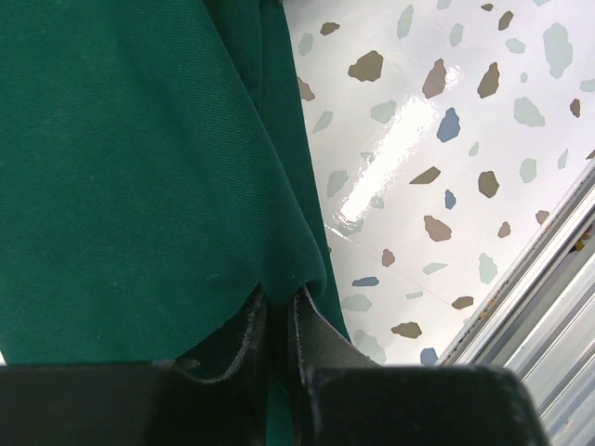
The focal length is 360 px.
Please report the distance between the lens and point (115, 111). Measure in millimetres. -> 179 millimetres
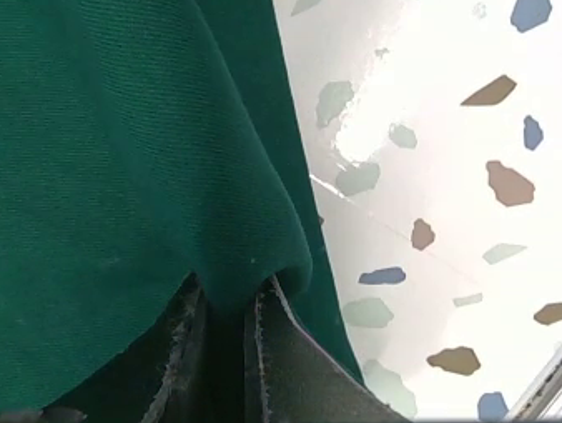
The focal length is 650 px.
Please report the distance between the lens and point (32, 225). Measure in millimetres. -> 190 millimetres
